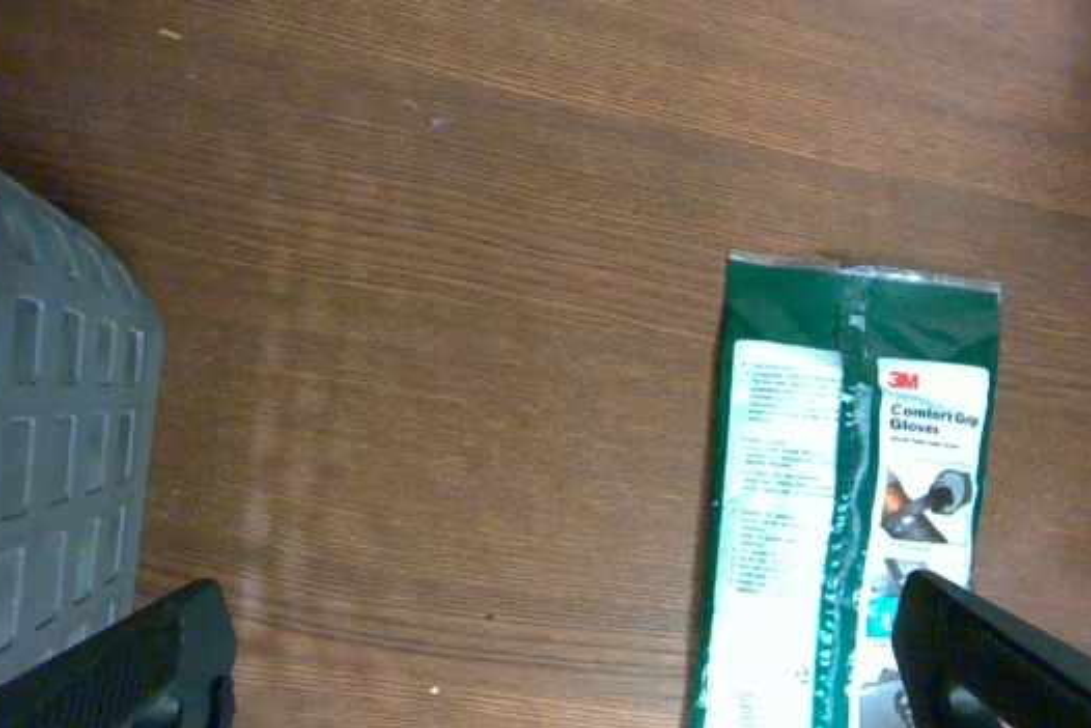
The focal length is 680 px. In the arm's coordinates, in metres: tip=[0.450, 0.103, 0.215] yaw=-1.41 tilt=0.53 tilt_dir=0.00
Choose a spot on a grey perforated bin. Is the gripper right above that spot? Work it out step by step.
Grey perforated bin: pixel (30, 314)
Going straight down, the gripper lands at: (521, 478)
Gap right in the image ≈ -0.151 m
Gap up in the image ≈ 0.057 m
Image right, in the arm's axes = (cos(yaw), sin(yaw)) = (cos(-1.41), sin(-1.41)) = (0.160, -0.987)
Image up, in the arm's axes = (-sin(yaw), cos(yaw)) = (0.987, 0.160)
Move = gap right × image right + gap up × image up = -0.151 × (0.160, -0.987) + 0.057 × (0.987, 0.160) = (0.032, 0.158) m
Goal = tip + move = (0.450, 0.103) + (0.032, 0.158) = (0.482, 0.261) m
Length of the move = √(0.032² + 0.158²) = 0.161 m
Lined up (within 0.02 m)? 0.161 ≥ 0.02, so no
